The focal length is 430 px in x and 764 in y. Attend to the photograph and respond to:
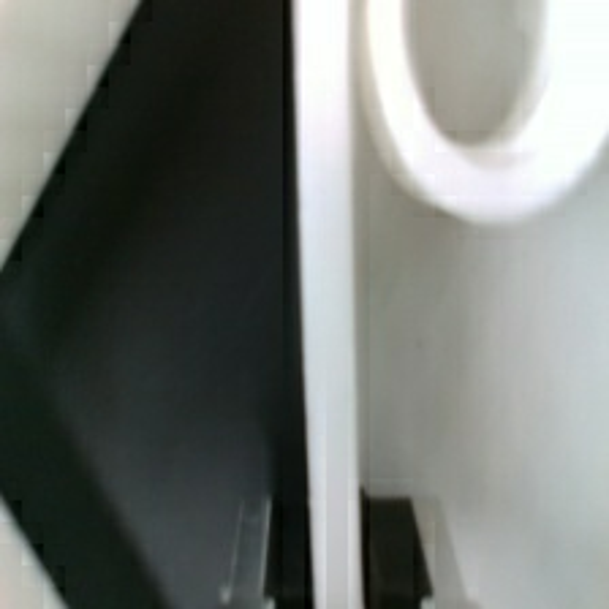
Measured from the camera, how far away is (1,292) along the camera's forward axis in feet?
0.314
